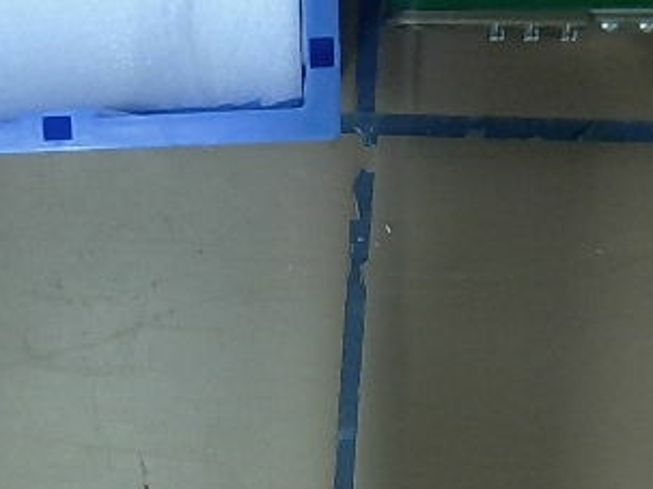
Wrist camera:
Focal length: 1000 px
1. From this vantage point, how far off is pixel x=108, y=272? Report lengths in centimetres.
49.9
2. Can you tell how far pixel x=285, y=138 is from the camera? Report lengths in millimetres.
355
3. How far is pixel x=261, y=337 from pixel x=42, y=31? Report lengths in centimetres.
18.0
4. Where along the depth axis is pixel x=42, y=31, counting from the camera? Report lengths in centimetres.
45.9
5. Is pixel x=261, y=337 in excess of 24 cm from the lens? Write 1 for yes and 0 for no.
1
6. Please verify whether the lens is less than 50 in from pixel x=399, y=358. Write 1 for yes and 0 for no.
1
